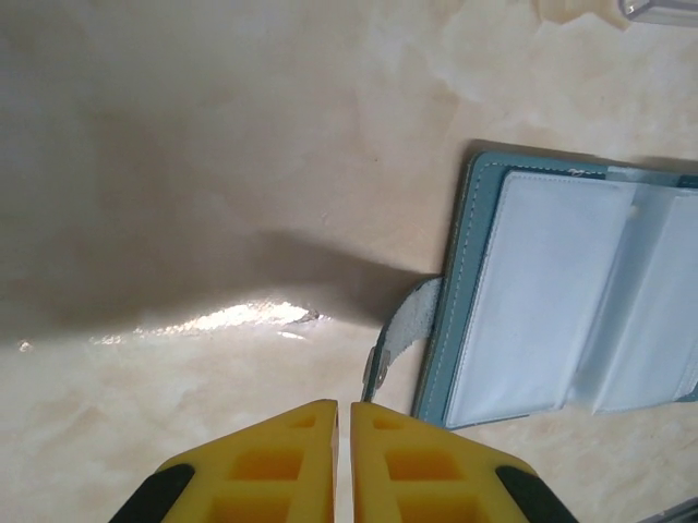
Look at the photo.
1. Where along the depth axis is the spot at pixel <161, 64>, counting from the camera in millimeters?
approx. 93 mm
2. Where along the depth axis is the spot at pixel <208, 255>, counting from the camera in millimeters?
approx. 111 mm
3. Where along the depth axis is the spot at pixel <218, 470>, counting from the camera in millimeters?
approx. 62 mm
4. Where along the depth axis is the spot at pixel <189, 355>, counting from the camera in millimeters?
approx. 119 mm
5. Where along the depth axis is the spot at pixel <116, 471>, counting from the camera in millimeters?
approx. 123 mm
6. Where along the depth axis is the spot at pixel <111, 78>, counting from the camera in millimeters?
approx. 90 mm
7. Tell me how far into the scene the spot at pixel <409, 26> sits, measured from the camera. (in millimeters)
approx. 110 mm
